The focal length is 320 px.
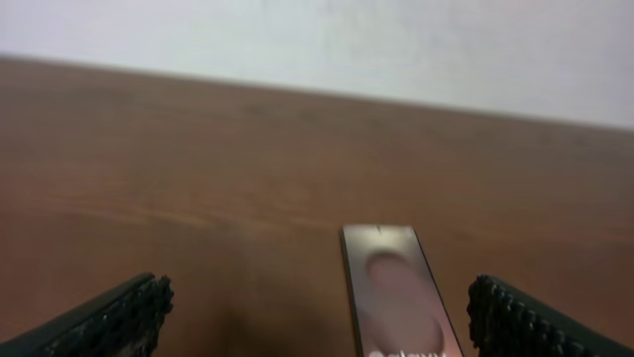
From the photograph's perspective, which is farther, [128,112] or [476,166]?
[476,166]

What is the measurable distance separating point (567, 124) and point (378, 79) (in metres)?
0.43

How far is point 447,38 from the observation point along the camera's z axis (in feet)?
1.81

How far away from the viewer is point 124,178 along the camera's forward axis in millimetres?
337

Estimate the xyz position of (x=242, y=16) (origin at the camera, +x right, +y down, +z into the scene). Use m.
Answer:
(-0.123, -0.259, 0.511)

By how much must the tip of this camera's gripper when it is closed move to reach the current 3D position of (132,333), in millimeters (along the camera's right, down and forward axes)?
(-47, 6, -13)

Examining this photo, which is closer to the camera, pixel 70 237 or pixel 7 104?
pixel 70 237

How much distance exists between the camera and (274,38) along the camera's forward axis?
21.04 inches

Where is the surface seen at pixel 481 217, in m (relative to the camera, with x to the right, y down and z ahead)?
(0.192, 0.046, 0.380)

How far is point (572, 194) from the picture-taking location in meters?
0.45

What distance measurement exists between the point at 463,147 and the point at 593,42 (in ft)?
1.10

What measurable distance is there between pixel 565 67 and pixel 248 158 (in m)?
0.62

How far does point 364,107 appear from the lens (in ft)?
1.89

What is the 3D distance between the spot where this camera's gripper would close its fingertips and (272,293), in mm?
178

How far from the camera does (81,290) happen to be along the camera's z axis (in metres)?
0.24

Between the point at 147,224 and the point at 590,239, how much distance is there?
0.49 meters

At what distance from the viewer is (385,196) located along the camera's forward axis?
382 mm

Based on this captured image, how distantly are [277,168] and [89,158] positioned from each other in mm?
209

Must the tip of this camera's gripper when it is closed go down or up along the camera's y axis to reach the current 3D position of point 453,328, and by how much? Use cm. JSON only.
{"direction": "down", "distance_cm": 8.7}

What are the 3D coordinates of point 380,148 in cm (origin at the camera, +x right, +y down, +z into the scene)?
(8.9, -4.5, 47.0)

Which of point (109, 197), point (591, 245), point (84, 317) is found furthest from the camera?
point (591, 245)

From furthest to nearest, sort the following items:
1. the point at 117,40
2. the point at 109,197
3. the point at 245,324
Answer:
1. the point at 117,40
2. the point at 109,197
3. the point at 245,324

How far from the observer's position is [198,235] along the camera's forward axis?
11.53 inches

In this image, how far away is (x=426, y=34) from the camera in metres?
0.55

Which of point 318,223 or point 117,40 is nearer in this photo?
point 318,223

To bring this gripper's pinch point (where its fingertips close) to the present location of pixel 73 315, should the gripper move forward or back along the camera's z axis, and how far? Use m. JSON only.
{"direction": "back", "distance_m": 0.029}

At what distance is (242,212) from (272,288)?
0.300 ft
